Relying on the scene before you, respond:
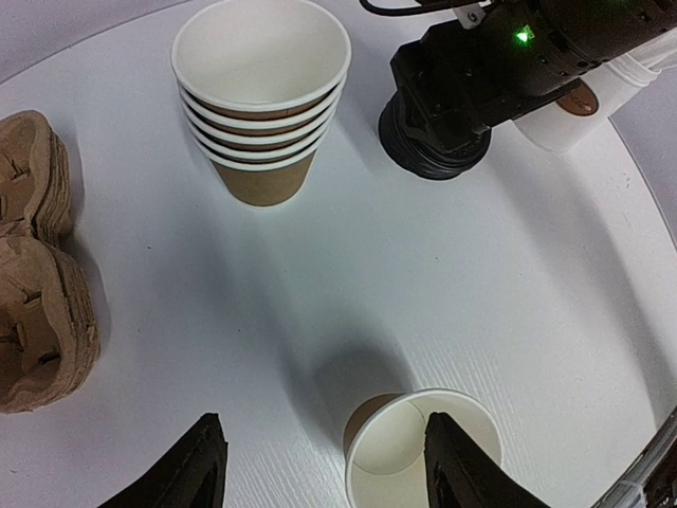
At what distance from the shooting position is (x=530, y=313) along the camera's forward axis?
0.920ft

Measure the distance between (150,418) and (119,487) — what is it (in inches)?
2.73

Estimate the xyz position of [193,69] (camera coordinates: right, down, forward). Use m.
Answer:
(-0.066, -0.087, 0.153)

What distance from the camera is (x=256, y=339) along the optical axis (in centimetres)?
25.0

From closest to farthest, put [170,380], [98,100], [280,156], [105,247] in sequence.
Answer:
[280,156] < [170,380] < [105,247] < [98,100]

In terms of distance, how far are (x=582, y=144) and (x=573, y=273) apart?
17.3 centimetres

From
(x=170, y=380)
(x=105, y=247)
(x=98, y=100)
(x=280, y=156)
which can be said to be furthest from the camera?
(x=98, y=100)

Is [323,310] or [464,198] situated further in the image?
[464,198]

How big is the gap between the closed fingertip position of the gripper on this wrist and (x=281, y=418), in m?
0.162

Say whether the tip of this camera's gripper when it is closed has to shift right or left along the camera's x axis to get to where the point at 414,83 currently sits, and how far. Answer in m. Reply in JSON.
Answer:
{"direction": "right", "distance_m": 0.049}

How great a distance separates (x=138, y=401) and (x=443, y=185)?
0.307m

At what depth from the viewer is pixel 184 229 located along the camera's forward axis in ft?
0.875

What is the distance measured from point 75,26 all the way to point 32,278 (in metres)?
0.331

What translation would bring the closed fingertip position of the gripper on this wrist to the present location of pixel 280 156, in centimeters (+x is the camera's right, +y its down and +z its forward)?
(-2.5, -10.0, 9.0)

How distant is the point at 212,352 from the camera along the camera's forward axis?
0.243 metres

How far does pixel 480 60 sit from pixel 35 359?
0.346m

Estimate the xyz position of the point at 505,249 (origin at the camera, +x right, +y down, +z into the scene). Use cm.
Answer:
(15.7, 0.1, 29.5)

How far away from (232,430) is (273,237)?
14.7cm

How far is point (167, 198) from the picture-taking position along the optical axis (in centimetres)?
27.2

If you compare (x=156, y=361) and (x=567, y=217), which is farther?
(x=567, y=217)

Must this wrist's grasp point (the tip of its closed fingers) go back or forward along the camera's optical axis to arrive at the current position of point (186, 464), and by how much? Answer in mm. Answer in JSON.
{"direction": "back", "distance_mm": 27}

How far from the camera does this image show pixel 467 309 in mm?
275

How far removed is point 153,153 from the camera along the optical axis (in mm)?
282

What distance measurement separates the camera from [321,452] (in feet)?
0.760

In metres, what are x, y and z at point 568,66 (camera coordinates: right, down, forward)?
(0.113, -0.085, 0.128)

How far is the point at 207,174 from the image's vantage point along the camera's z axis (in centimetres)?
28.2
